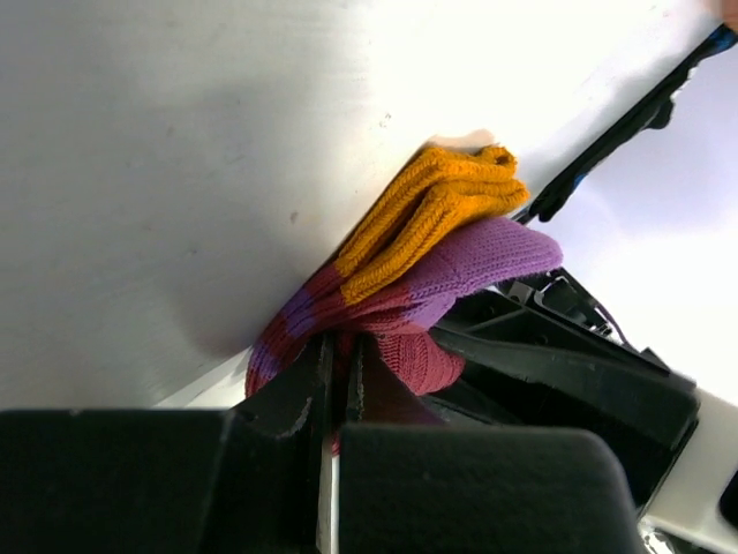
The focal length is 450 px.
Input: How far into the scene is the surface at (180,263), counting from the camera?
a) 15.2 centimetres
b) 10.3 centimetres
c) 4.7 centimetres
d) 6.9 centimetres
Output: d
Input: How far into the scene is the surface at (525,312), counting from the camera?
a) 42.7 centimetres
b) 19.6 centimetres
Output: b
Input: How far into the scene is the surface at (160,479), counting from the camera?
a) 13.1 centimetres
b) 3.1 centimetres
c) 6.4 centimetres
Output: b
